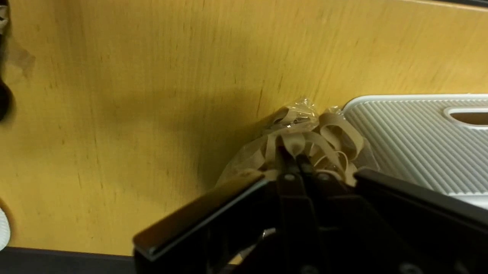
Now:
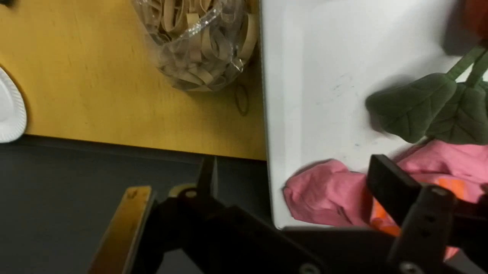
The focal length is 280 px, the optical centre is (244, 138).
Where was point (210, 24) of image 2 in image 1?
hidden
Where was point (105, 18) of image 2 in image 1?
[135, 141]
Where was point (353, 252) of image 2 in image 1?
on the gripper
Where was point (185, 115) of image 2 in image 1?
hidden
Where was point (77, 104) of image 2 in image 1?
[83, 220]
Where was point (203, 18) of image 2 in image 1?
hidden
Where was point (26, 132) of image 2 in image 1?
[8, 245]
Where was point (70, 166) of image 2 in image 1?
out of view
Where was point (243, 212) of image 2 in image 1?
on the gripper
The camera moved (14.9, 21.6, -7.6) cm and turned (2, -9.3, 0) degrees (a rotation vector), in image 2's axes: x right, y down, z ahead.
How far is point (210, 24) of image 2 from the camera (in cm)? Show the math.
In image 1: hidden, so can't triangulate
Estimated depth ≈ 27.7 cm
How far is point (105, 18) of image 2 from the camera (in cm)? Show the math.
In image 1: (135, 141)
Lens distortion: small
With the camera's turn undone = (135, 141) rotated by (-2, 9.3, 0) degrees = (185, 150)
Disparity in y = 150 − 18 = 132 px
Pixels from centre = 150 − 138 = 12 px
Depth = (focal length × move down − pixels from centre × move ahead) / disparity = (280 × 21.6 − 12 × (-7.6)) / 132 = (6048 − (-91.2)) / 132 = 6139.2 / 132 = 46.5 cm
